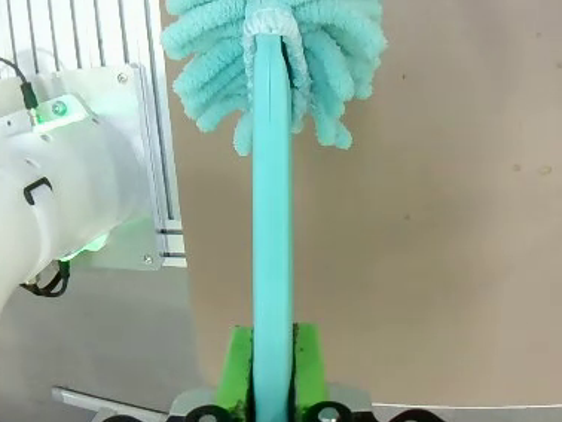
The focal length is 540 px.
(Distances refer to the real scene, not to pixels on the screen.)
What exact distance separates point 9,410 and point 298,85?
236.5 centimetres

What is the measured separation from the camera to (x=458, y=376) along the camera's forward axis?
1.443 ft

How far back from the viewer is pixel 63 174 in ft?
1.518

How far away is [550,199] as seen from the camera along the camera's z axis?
14.65 inches

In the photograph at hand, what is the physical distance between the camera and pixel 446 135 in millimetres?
371

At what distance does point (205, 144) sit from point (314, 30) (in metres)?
0.279

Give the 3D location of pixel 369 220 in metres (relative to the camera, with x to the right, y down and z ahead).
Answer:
(0.067, 0.007, 0.405)

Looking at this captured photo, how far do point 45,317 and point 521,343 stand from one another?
5.572ft

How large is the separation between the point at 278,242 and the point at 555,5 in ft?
1.035

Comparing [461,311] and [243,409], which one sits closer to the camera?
[243,409]

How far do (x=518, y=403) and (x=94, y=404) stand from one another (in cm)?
175.8

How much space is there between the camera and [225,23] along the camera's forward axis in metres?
0.130

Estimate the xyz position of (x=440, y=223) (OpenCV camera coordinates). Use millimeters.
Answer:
(121, 10, 396)

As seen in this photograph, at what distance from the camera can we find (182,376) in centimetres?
168.4

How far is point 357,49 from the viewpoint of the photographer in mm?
143

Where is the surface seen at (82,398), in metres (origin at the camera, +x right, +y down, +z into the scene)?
(-0.736, 0.715, 1.842)

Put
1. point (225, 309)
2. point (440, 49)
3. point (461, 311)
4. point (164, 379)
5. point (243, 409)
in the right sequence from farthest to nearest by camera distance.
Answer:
point (164, 379) > point (225, 309) > point (461, 311) > point (440, 49) > point (243, 409)

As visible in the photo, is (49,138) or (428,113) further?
(49,138)

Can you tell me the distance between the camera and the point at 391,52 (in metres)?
0.358

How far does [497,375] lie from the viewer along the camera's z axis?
43.4cm

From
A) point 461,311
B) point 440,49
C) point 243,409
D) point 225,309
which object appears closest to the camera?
point 243,409

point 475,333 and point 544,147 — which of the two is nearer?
point 544,147

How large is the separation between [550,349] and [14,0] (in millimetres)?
663
